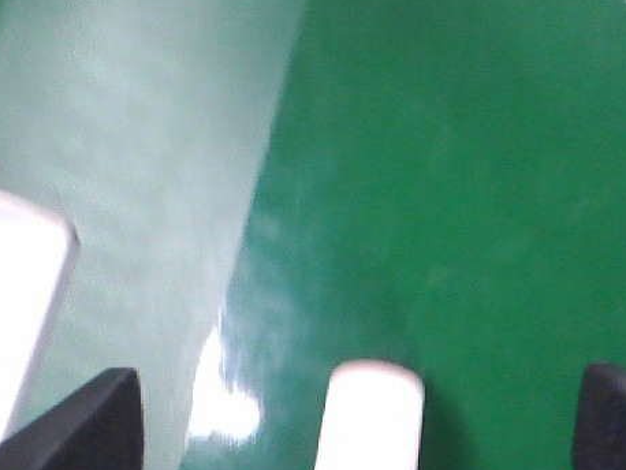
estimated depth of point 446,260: 32.6 cm
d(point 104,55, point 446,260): 21.1 cm
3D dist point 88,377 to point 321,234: 13.2 cm
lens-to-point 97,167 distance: 35.8 cm
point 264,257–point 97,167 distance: 10.0 cm
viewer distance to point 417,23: 35.7 cm
